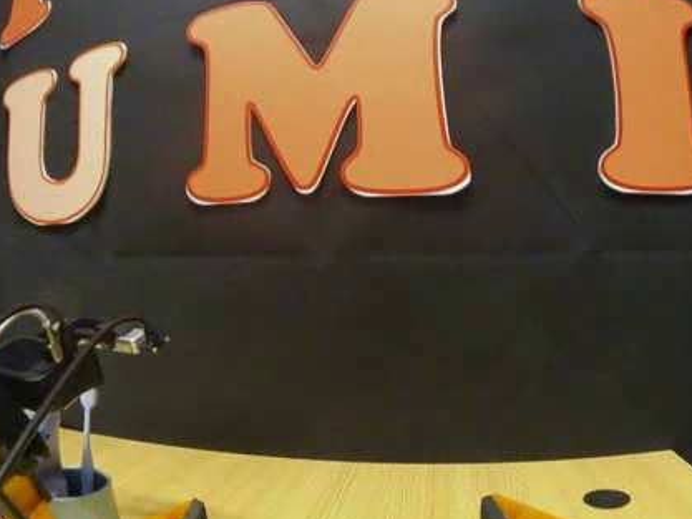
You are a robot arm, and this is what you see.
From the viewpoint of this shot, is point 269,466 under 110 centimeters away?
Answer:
yes
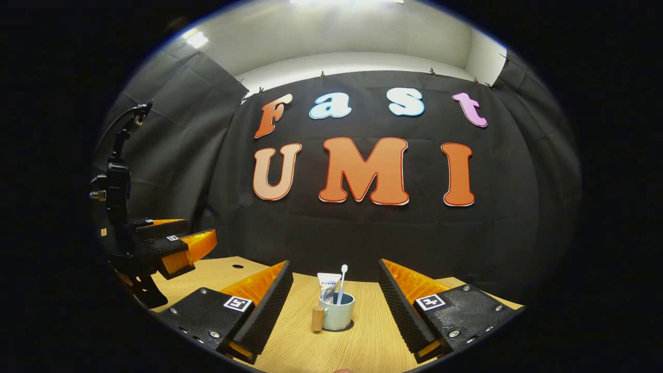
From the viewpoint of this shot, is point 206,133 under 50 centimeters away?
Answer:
no
